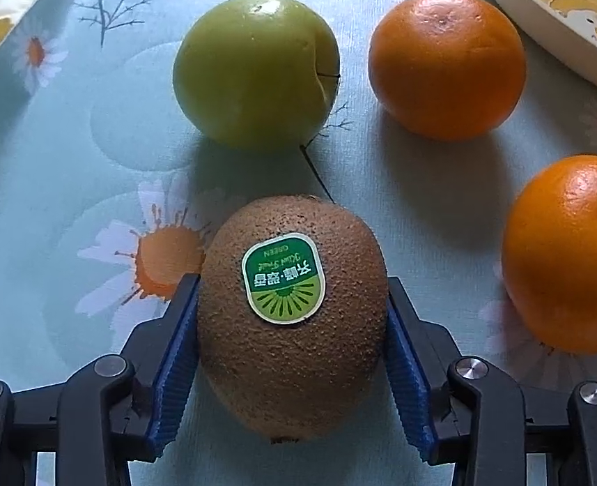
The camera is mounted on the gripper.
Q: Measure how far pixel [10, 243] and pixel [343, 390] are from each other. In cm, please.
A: Approx. 12.7 cm.
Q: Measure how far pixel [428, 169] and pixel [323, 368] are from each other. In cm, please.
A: Approx. 8.8 cm.
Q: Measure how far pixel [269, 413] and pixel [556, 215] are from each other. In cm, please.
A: Approx. 8.7 cm.
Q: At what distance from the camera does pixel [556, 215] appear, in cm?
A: Approx. 9.8 cm.
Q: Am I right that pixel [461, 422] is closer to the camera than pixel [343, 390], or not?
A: Yes.
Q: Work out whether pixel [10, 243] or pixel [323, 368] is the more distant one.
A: Pixel [10, 243].
